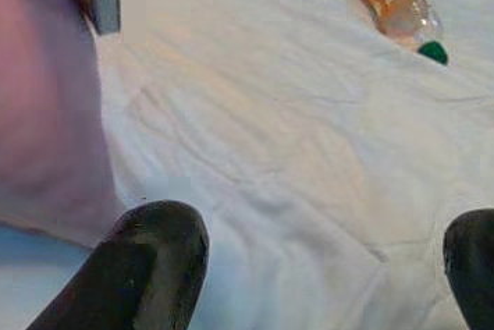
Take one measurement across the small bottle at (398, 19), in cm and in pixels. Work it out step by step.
Real size: about 6.2 cm
Edge pixels: (382, 31), (425, 0)
Apparent size = sqrt((425 - 382)^2 + (31 - 0)^2) = 53 px
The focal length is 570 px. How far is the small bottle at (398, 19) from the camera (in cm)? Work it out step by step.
Depth = focal length * real size / apparent size = 570 * 6.2 / 53 = 66.7 cm
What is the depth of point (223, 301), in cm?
33.1
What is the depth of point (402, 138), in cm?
48.7
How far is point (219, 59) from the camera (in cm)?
47.9
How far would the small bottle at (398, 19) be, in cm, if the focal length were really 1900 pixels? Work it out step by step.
Depth = focal length * real size / apparent size = 1900 * 6.2 / 53 = 222.3 cm
